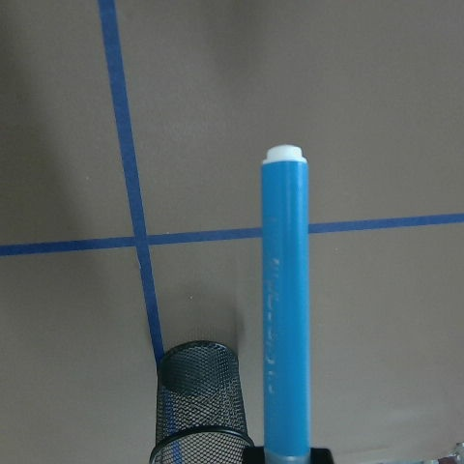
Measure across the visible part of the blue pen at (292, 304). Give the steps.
Physical size ≈ 1.3 cm
Edge pixels: (263, 304), (309, 304)
Apparent size = 309 - 263 = 46 px
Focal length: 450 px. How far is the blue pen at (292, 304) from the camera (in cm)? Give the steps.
Depth = focal length · physical size / apparent size = 450 · 1.3 / 46 = 12.7 cm
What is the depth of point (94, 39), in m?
0.282
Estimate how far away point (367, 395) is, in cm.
52.8
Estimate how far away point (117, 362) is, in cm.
43.7
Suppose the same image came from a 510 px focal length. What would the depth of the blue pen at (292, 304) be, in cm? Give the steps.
Depth = focal length · physical size / apparent size = 510 · 1.3 / 46 = 14.4 cm
